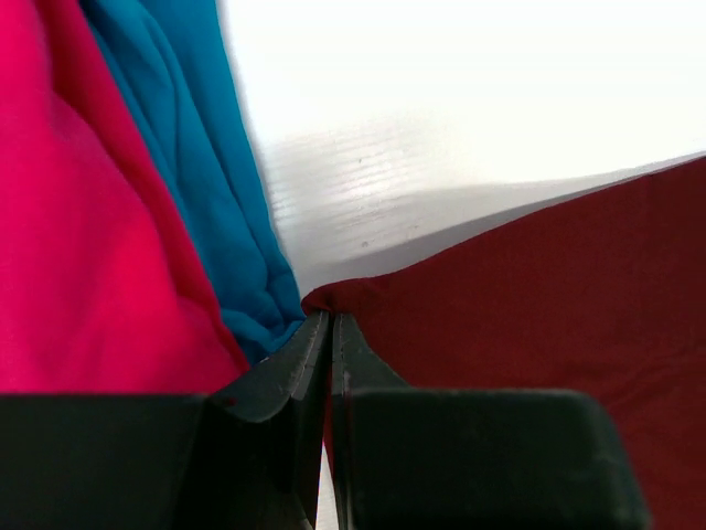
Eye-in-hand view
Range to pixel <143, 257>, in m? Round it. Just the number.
0.13
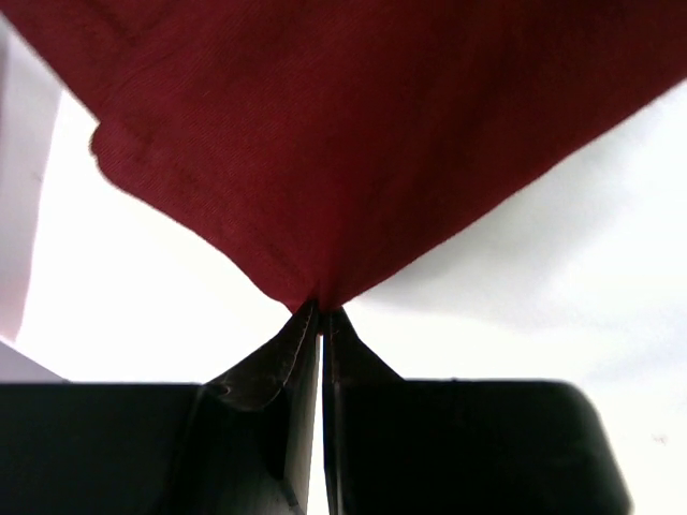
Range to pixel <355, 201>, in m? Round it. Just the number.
0.12
